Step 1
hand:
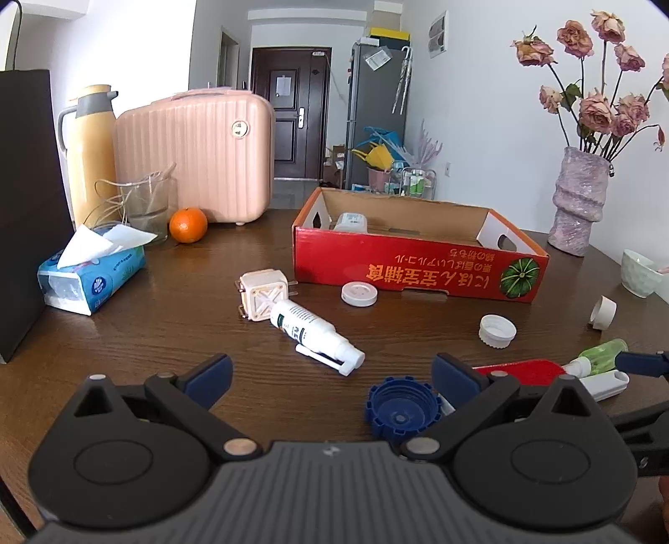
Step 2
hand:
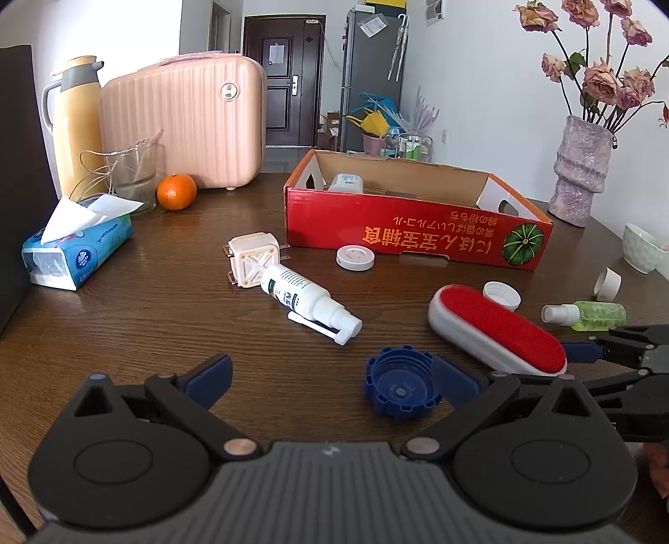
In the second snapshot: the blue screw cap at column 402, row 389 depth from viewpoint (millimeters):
193
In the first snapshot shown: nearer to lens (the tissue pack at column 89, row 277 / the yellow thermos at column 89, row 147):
tissue pack
